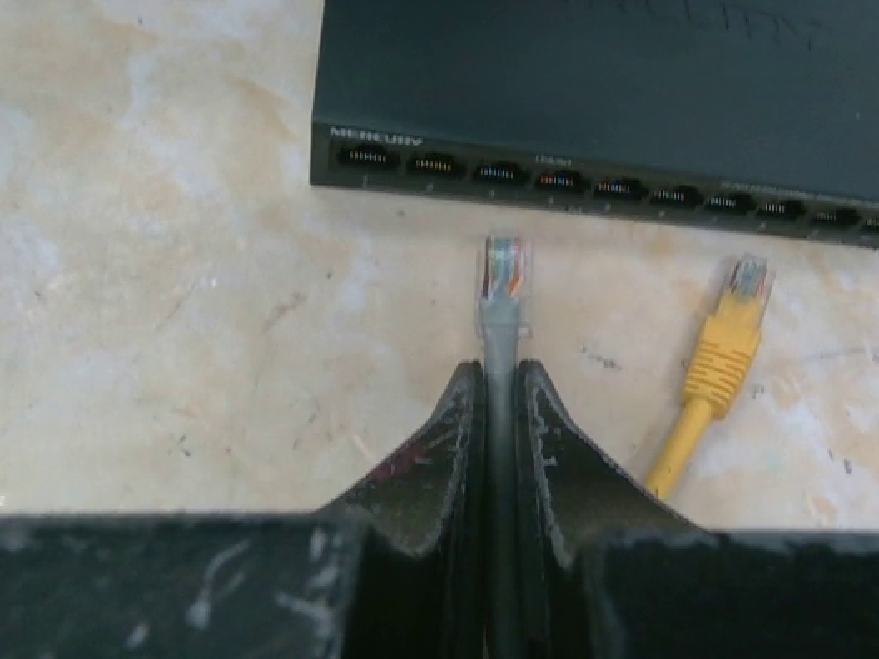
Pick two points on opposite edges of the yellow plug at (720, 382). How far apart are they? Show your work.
Physical span ≈ 1.2 cm
Edges: (688, 370), (739, 390)
Span in pixels = sqrt((739 - 688)^2 + (390 - 370)^2) = 55 px
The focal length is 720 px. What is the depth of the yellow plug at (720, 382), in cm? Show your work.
Depth = focal length * physical span / span in pixels = 720 * 1.2 / 55 = 15.7 cm
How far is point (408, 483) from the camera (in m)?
0.085
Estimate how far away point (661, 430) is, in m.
0.162
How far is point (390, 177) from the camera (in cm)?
15.9
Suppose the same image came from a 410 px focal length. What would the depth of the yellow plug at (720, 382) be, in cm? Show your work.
Depth = focal length * physical span / span in pixels = 410 * 1.2 / 55 = 8.9 cm
